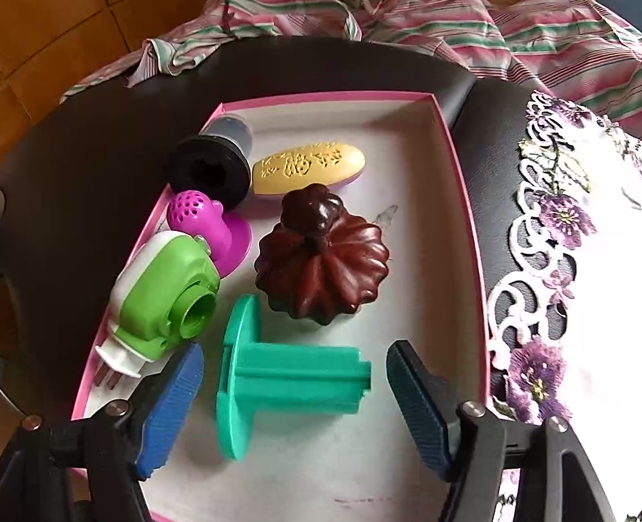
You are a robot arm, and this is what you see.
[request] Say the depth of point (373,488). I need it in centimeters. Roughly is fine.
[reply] Around 12cm.
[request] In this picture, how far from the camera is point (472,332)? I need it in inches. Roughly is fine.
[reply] Around 5in.
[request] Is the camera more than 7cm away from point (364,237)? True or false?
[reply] True.
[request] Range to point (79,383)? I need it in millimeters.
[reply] Around 159mm.
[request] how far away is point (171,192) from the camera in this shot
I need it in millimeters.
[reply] Around 201mm.
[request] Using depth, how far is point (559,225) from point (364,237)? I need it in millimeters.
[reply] Around 158mm.
